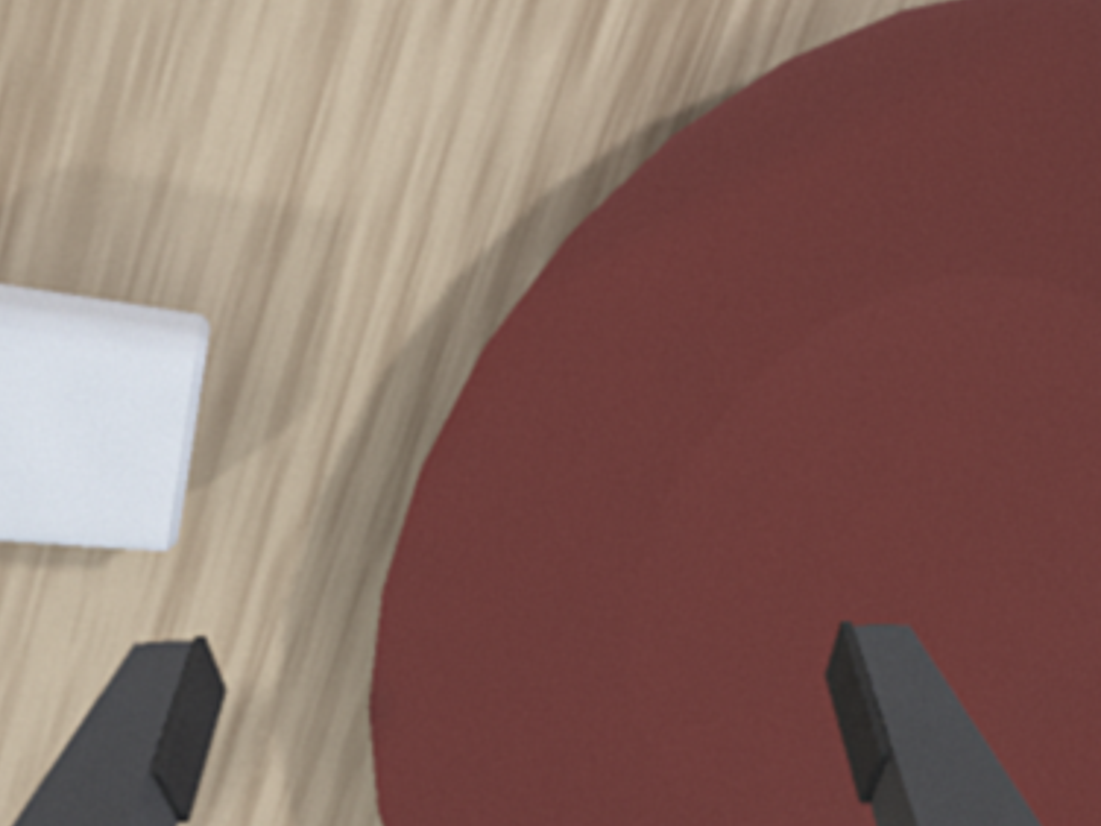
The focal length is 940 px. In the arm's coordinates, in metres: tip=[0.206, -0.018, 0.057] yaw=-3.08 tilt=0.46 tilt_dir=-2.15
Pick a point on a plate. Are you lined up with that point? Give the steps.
Plate: at (882, 414)
Where the gripper would land: (440, 470)
Offset right in the picture ≈ 0.095 m
Offset up in the picture ≈ -0.008 m (as if seen from straight overhead; perspective puts the point's pixel above the landing spot)
Picture right, in the arm's axes = (cos(yaw), sin(yaw)) = (cos(-3.08), sin(-3.08)) = (-0.998, -0.062)
Picture up, in the arm's axes = (-sin(yaw), cos(yaw)) = (0.062, -0.998)
Move = offset right * picture right + offset up * picture up = 0.095 * (-0.998, -0.062) + (-0.008) * (0.062, -0.998) = (-0.095, 0.002) m
Goal = tip + move = (0.206, -0.018) + (-0.095, 0.002) = (0.111, -0.016) m
Distance to move = sqrt((-0.095)^2 + 0.002^2) = 0.095 m
Lined up (within 0.02 m)? 0.095 >= 0.02, so no
